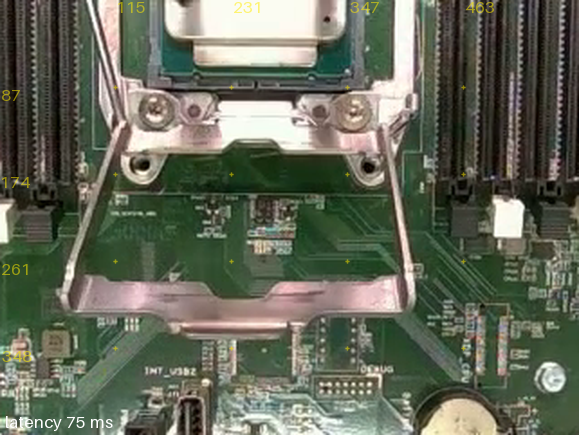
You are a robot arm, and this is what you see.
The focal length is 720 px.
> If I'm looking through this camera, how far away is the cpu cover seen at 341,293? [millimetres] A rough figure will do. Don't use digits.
One hundred twenty-four millimetres.
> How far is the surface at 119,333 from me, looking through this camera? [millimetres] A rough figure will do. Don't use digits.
One hundred seventy-seven millimetres.
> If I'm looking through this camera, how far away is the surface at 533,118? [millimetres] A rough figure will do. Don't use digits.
One hundred seventy-two millimetres.
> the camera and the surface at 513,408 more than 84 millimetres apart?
Yes.
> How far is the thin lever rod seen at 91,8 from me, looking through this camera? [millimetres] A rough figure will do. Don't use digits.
One hundred sixty-seven millimetres.
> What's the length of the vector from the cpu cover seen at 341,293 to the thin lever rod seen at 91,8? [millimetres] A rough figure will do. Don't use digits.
Ninety-two millimetres.
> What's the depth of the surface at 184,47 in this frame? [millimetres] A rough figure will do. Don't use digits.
One hundred seventy millimetres.
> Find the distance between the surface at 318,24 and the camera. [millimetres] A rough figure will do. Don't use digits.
One hundred sixty-three millimetres.
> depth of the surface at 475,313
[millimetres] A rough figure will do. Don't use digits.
One hundred seventy-six millimetres.
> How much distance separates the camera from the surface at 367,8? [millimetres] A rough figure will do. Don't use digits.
One hundred seventy-three millimetres.
